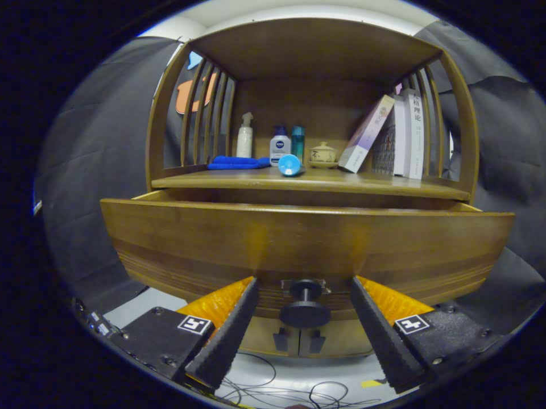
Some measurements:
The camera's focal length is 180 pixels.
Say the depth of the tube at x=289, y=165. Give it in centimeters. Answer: 24.4 cm
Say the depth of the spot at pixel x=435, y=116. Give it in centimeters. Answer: 22.6 cm
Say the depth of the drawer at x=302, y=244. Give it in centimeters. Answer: 12.9 cm
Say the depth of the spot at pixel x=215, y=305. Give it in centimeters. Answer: 9.7 cm
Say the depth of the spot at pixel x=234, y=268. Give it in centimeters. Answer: 14.8 cm
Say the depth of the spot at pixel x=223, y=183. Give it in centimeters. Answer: 24.0 cm
